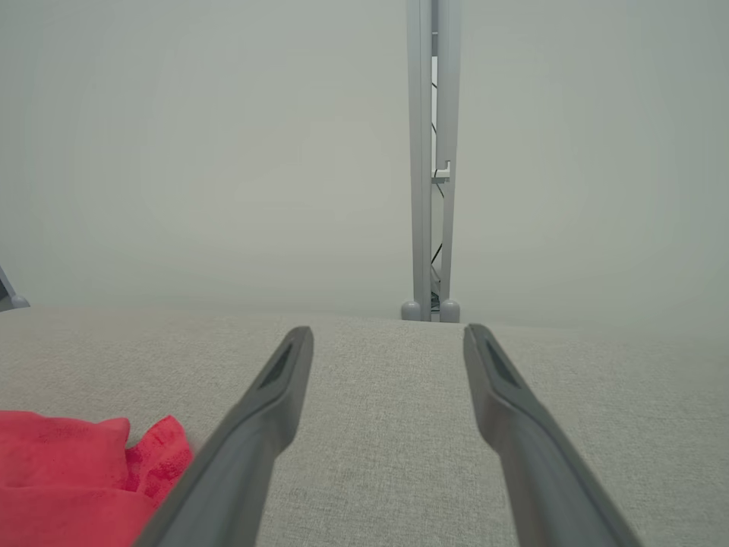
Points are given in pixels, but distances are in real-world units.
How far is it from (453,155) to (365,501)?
21.31 inches

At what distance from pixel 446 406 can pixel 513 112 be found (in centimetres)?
47.8

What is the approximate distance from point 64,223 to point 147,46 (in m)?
0.42

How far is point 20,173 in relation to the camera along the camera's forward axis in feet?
2.56

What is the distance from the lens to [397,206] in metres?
0.67

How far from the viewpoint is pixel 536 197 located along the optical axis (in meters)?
0.62

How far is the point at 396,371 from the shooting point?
0.34 m

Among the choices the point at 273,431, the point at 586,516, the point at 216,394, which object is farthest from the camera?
the point at 216,394

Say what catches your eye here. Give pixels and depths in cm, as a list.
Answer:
- garment (49,470): 20.6 cm

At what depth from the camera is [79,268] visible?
0.86 meters

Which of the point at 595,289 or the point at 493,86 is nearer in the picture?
the point at 493,86

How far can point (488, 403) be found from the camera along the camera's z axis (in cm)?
8.0

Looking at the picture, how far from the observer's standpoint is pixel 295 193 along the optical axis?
69.3 centimetres

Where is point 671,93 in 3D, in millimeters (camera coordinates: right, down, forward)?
(434, -257, 515)

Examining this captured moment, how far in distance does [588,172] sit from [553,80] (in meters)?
0.15

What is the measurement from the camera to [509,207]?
634 mm

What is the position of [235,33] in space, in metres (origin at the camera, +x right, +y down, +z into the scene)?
(-0.199, -0.368, 0.606)

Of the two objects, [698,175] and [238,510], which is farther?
[698,175]
